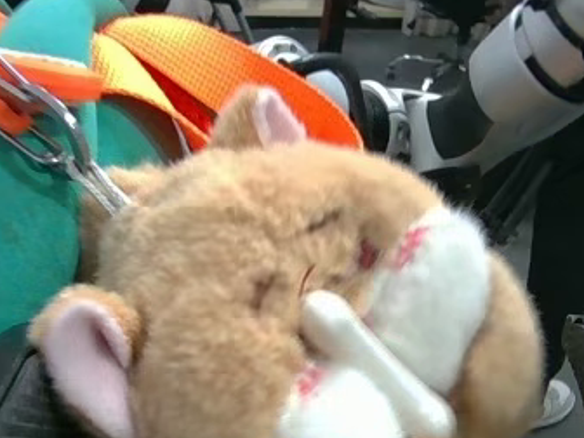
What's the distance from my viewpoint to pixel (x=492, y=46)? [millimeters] 411
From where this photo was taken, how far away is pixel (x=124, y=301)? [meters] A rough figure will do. 0.09
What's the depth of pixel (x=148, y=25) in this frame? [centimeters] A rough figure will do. 17
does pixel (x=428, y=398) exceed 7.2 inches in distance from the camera no
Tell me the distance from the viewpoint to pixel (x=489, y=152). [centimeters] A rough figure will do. 44
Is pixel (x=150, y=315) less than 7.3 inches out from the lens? yes
